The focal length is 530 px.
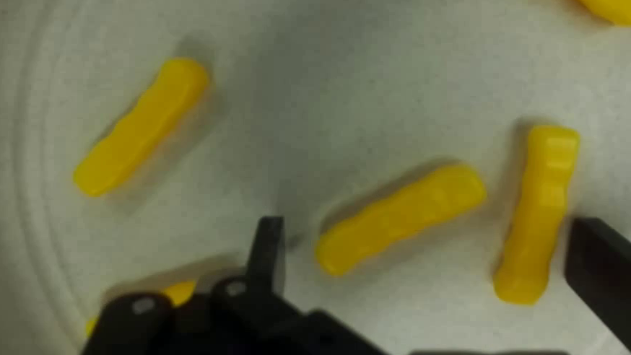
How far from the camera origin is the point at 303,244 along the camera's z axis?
0.173m

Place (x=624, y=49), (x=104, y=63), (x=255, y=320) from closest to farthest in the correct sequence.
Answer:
(x=255, y=320) < (x=624, y=49) < (x=104, y=63)

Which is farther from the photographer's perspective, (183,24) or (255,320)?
(183,24)

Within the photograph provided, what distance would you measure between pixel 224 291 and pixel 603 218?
0.377 ft

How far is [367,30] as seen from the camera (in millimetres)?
154

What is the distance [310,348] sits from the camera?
9.0 cm

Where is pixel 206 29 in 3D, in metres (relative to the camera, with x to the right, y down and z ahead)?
(-0.033, -0.045, 0.159)

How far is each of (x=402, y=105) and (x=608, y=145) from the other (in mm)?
61

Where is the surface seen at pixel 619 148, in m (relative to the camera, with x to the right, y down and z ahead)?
(0.088, -0.008, 0.152)

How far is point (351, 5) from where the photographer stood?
0.153 metres

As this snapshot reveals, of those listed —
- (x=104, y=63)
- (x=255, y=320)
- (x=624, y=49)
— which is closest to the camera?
(x=255, y=320)

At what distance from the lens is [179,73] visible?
15.5cm

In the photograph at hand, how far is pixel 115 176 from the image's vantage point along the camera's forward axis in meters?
0.164

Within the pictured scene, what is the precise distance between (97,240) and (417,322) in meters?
0.111

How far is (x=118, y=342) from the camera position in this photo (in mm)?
98

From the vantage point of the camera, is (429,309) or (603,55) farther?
(429,309)

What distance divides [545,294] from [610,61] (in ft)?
0.239

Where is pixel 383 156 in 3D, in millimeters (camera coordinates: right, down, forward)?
(21, -7, 162)

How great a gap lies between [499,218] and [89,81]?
13.5 cm

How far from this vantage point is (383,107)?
0.159 metres

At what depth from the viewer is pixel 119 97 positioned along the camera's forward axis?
16.8 cm

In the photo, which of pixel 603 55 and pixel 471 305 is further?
pixel 471 305

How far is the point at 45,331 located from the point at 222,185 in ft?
0.259
